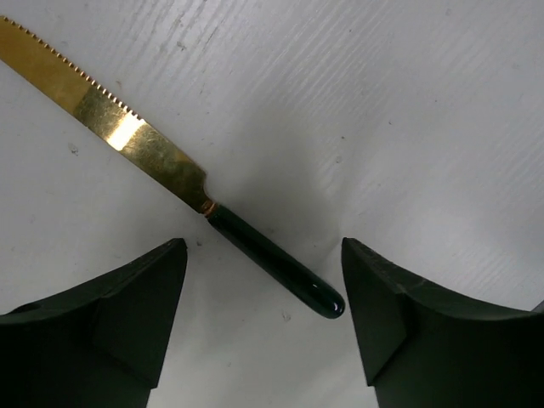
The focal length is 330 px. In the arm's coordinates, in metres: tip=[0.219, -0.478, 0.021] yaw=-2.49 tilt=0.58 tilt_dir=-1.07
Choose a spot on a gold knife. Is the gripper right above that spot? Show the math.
Gold knife: pixel (32, 59)
Where the gripper would land: (261, 244)
Error right in the image ~ -0.080 m
Error up in the image ~ 0.076 m
Image right, in the arm's axes = (cos(yaw), sin(yaw)) = (cos(-2.49), sin(-2.49)) = (-0.795, -0.606)
Image up, in the arm's axes = (-sin(yaw), cos(yaw)) = (0.606, -0.795)
Move = error right * image right + error up * image up = -0.080 * (-0.795, -0.606) + 0.076 * (0.606, -0.795) = (0.110, -0.012) m
New position = tip + move = (0.219, -0.478) + (0.110, -0.012) = (0.329, -0.490) m
Distance to move = sqrt(0.110**2 + (-0.012)**2) = 0.111 m
Lined up (within 0.02 m)? 0.111 >= 0.02, so no
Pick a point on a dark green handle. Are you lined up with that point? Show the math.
Dark green handle: pixel (286, 269)
Where the gripper would land: (261, 244)
Error right in the image ~ 0.011 m
Error up in the image ~ -0.012 m
Image right, in the arm's axes = (cos(yaw), sin(yaw)) = (cos(-2.49), sin(-2.49)) = (-0.795, -0.606)
Image up, in the arm's axes = (-sin(yaw), cos(yaw)) = (0.606, -0.795)
Move = error right * image right + error up * image up = 0.011 * (-0.795, -0.606) + (-0.012) * (0.606, -0.795) = (-0.016, 0.003) m
New position = tip + move = (0.219, -0.478) + (-0.016, 0.003) = (0.203, -0.475) m
Distance to move = sqrt((-0.016)**2 + 0.003**2) = 0.016 m
Lined up (within 0.02 m)? 0.016 < 0.02, so yes
